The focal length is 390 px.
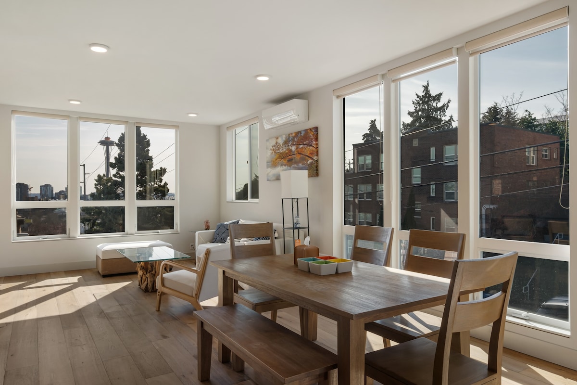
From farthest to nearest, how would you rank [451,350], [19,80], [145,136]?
[145,136] > [19,80] > [451,350]

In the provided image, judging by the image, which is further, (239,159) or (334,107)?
(239,159)

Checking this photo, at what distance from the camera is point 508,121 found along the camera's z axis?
311cm

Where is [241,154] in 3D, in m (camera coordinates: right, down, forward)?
(-0.86, -0.69, 7.07)

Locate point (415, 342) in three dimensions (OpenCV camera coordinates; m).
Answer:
(0.63, 0.75, 1.94)

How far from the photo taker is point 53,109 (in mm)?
6086

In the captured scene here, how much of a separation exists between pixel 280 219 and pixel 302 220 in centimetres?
60

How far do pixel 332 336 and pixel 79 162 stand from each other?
205 inches

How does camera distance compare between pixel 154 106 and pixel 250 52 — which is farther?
pixel 154 106

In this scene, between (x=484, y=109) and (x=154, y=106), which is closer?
(x=484, y=109)

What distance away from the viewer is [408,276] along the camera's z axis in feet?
7.23

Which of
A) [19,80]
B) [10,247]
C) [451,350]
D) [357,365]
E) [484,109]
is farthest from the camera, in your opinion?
[10,247]

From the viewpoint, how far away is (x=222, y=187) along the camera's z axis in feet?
24.7

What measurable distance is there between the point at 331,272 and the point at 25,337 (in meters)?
2.78

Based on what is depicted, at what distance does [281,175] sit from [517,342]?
9.37ft

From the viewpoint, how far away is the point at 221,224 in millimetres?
6199

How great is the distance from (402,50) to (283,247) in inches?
107

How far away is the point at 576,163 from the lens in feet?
8.61

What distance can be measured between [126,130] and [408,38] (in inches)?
203

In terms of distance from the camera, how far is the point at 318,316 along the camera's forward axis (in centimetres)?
357

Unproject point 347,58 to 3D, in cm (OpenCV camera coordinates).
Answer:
(59, -134, 390)

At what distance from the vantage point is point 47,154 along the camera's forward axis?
6.17 metres

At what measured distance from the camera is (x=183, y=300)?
422 cm
